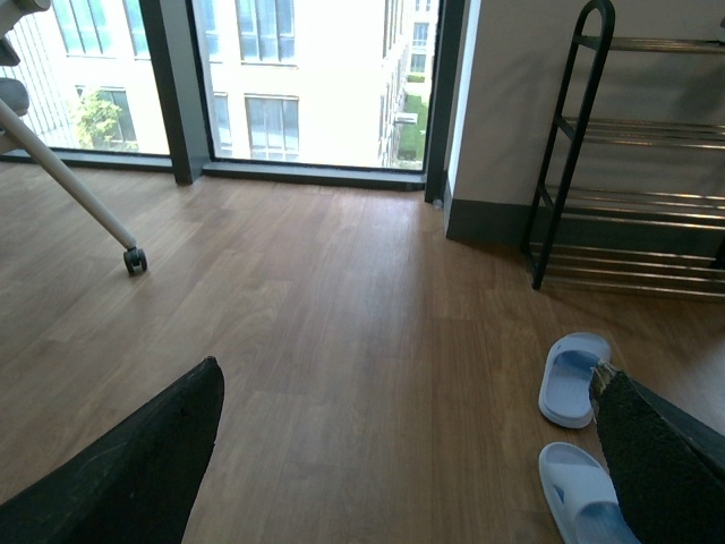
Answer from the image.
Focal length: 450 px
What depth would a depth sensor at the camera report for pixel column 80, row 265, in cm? 103.5cm
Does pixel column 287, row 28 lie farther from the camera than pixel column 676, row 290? Yep
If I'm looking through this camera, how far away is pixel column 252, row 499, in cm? 58.2cm
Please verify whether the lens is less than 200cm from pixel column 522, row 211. Yep
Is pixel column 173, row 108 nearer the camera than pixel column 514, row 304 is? Nope
